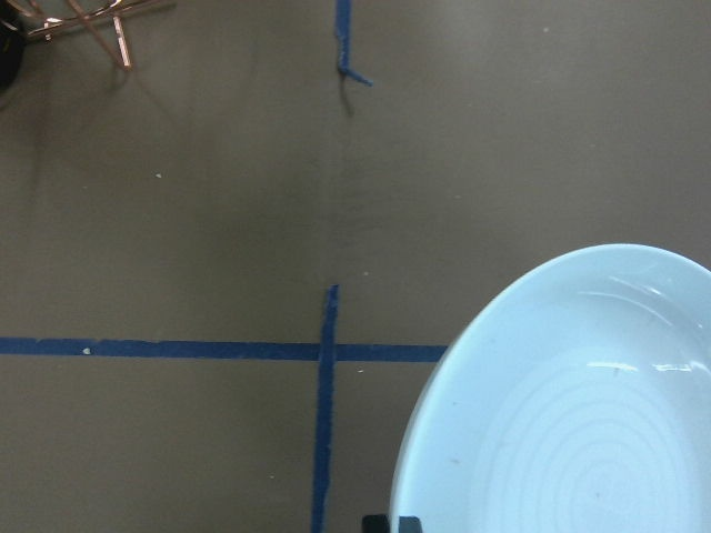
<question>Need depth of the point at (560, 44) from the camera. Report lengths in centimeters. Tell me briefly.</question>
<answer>Measured from the camera, the point at (560, 44) is 33.0 centimeters away.</answer>
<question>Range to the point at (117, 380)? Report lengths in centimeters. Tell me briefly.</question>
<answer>Along the camera's viewing axis, the point at (117, 380) is 28.9 centimeters out.</answer>
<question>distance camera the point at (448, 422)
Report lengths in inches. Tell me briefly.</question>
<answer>The distance between the lens and the point at (448, 422) is 6.9 inches.</answer>
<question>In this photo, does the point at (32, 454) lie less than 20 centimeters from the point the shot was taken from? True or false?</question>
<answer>False</answer>
